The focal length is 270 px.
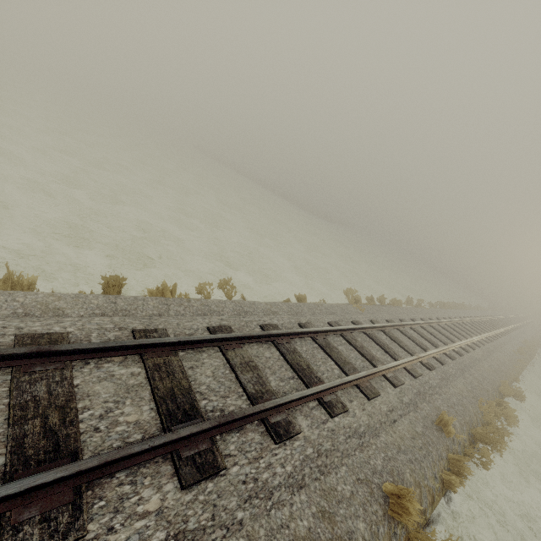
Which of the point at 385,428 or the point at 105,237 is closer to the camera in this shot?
the point at 385,428

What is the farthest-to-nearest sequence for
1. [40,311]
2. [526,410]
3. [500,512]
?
[526,410]
[500,512]
[40,311]

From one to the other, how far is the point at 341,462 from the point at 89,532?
11.2ft

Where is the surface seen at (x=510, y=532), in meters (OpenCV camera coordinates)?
(5.22, 5.71, 5.89)

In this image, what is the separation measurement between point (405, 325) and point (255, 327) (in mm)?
8111

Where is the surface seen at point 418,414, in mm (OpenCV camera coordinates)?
(3532, 3451, 6477)

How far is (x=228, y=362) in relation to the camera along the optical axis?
484 centimetres

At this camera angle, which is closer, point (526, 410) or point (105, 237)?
point (105, 237)

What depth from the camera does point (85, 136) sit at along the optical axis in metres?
22.0

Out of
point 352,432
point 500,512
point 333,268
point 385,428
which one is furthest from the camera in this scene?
point 333,268

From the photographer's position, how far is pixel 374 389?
6199 mm

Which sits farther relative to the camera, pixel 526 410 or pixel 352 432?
pixel 526 410

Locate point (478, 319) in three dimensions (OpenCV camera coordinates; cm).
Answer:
(1780, 415, 2311)

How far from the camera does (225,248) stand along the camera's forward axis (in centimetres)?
1380

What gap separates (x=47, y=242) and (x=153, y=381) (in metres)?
6.67

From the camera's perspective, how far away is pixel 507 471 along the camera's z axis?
774 cm

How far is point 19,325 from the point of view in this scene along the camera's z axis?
3.72m

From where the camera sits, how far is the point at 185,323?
5324 mm

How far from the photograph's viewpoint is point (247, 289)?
10.7 m

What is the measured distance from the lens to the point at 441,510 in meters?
5.24
